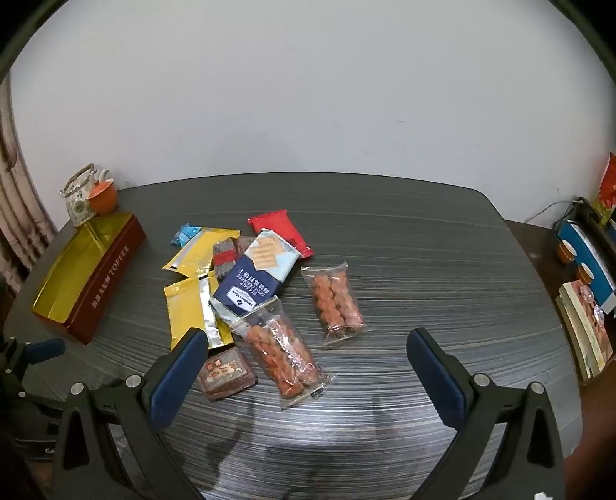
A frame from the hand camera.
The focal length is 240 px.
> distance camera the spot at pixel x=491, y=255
about 31 centimetres
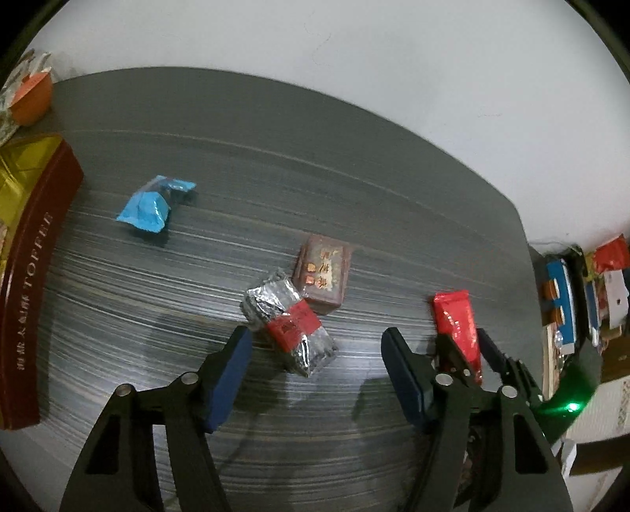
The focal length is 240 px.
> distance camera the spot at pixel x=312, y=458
about 13 centimetres
